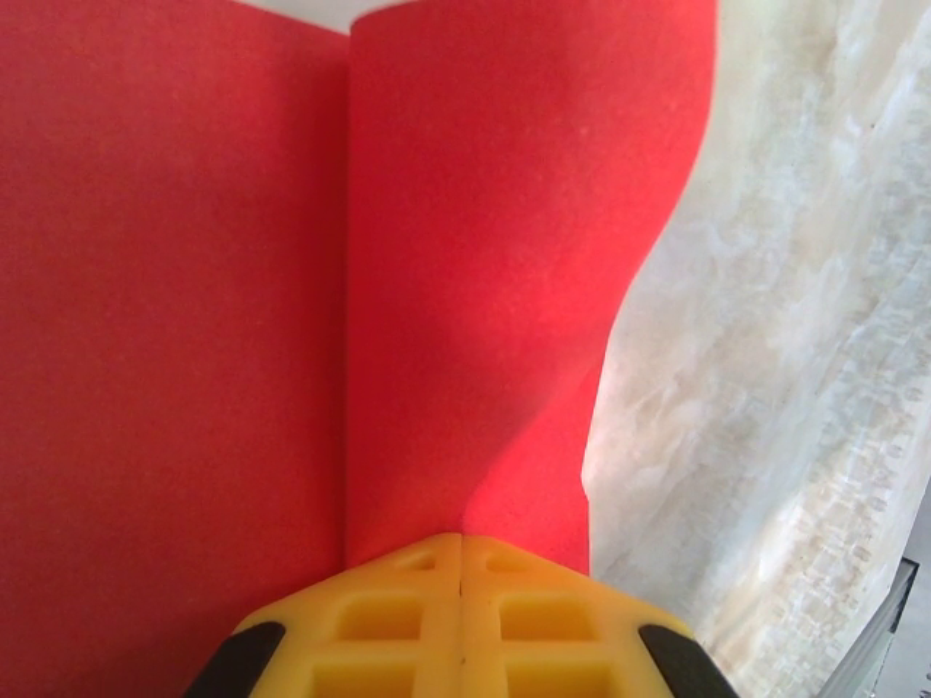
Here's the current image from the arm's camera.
Tell me the distance from the viewpoint to the red sheet located at (172, 130). Answer in meters. Number only.
Answer:
0.053
Is the red sheet located at (172, 130) right of the gripper or left of it?
Answer:
left
